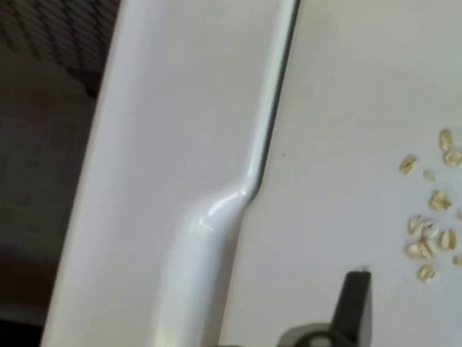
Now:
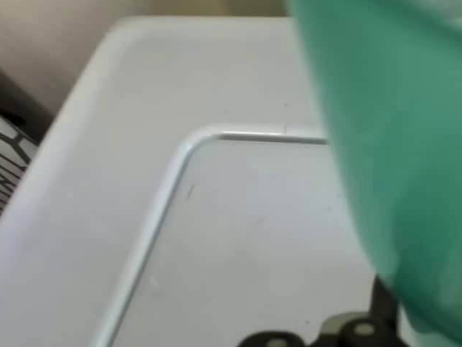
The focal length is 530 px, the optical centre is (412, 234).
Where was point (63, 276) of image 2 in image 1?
[221, 2]
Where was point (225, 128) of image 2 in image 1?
out of view
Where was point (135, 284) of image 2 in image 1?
[295, 13]
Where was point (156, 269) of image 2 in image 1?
[314, 0]
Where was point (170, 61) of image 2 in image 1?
out of view
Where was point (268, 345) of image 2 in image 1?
on the gripper
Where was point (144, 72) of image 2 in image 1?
out of view
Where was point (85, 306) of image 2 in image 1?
[252, 31]
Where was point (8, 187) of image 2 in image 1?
out of view
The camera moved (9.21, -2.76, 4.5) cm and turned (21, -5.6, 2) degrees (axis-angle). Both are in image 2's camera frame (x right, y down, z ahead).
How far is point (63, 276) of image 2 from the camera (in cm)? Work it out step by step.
Same point in image 1: (221, 2)
Lens distortion: small
Without the rotation = (221, 2) rotated by (-21, 5.6, -2) degrees = (287, 218)
Shift in x = 287 − 63 = 224 px
Pixels from centre = 287 − 412 = -125 px
Depth = (focal length × move right − pixels from centre × move ahead) / shift = (530 × 9.21 − (-125) × 4.5) / 224 = (4881.3 − (-562.5)) / 224 = 5443.8 / 224 = 24.3 cm
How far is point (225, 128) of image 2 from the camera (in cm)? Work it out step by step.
Same point in image 1: out of view, so can't triangulate
Depth ≈ 27.3 cm
